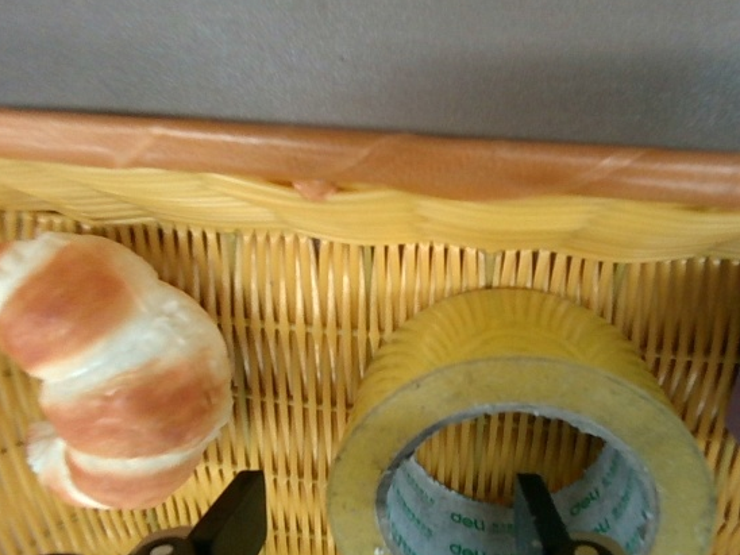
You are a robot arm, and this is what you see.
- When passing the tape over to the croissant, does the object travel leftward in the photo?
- yes
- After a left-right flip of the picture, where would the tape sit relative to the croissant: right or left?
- left
